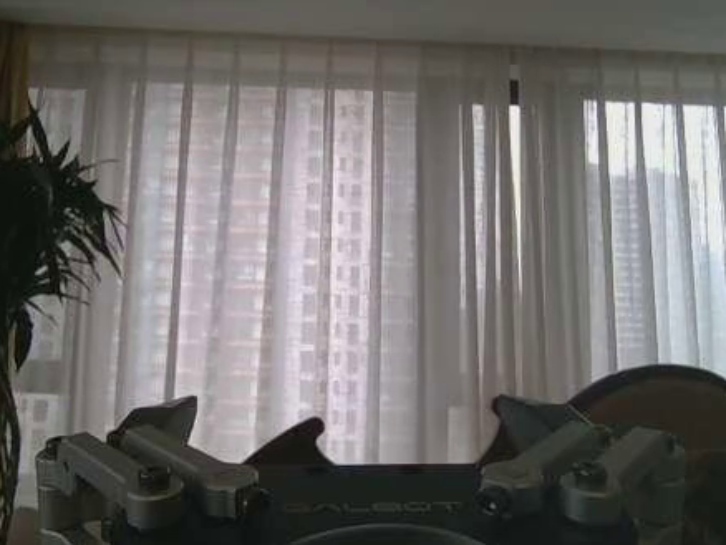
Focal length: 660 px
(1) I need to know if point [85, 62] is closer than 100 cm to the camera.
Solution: no
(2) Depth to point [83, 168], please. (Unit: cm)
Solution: Around 195.1 cm.
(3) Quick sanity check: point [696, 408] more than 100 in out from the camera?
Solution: no
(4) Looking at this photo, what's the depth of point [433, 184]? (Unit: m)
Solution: Depth: 2.625 m.
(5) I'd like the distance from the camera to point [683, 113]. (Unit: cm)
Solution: Depth: 279.5 cm.
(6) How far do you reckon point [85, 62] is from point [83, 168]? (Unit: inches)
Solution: The distance is about 33.0 in.
